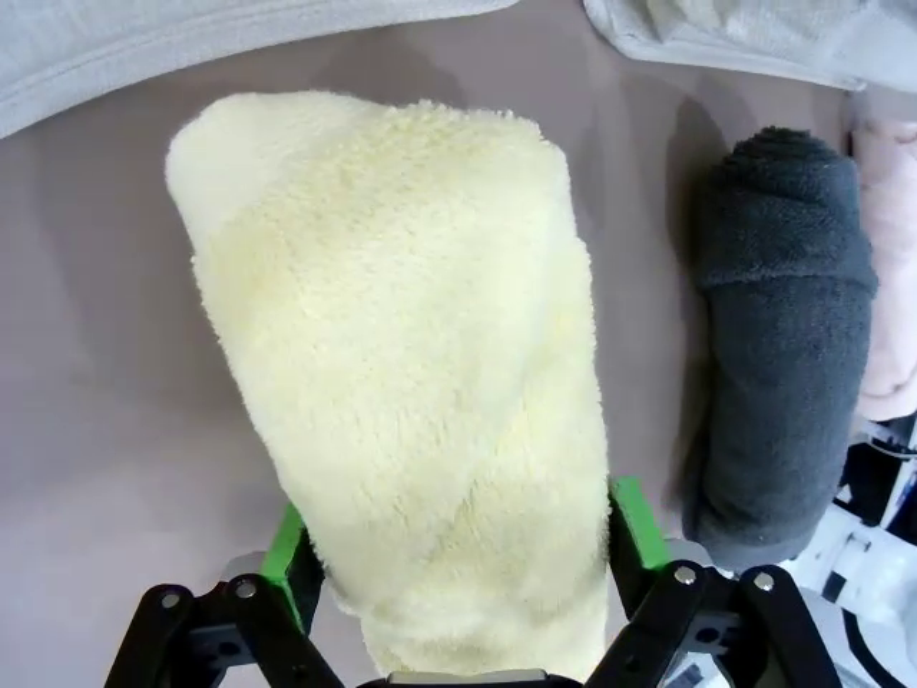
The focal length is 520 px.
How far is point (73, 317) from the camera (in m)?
0.110
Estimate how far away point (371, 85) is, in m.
0.132
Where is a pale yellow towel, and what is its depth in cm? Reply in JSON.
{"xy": [416, 373], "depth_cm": 8.6}
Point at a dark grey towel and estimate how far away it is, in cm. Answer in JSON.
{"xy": [781, 359], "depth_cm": 17.3}
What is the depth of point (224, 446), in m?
0.139
